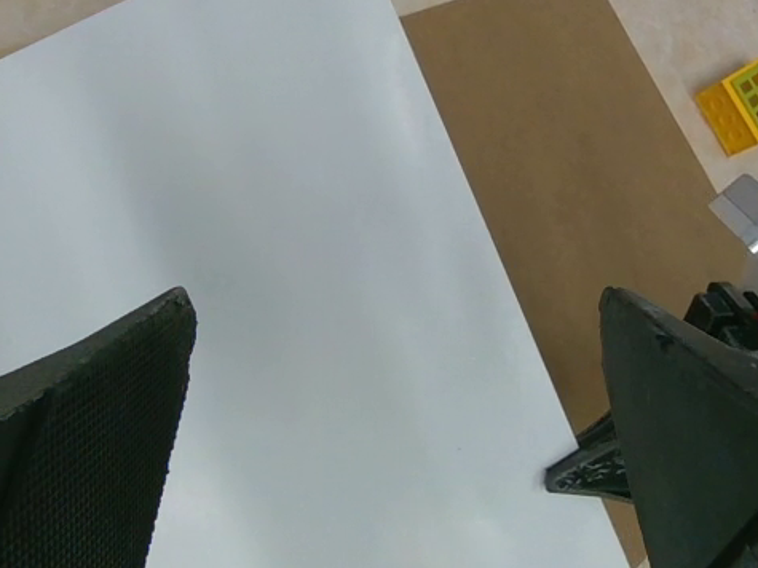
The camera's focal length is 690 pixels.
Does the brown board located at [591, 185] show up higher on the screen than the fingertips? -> Yes
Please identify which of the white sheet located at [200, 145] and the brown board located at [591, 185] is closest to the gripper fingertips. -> The white sheet
